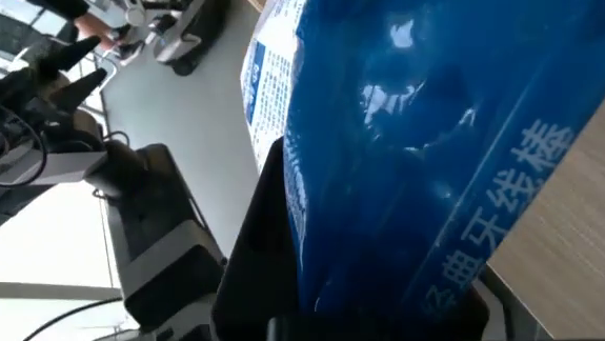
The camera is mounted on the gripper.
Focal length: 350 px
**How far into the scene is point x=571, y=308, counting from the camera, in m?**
Around 0.296 m

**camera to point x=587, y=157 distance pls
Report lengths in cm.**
Around 32.6 cm

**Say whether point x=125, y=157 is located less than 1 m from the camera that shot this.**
Yep

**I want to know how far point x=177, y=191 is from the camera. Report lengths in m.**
Around 0.621 m

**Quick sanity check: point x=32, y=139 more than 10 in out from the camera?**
Yep

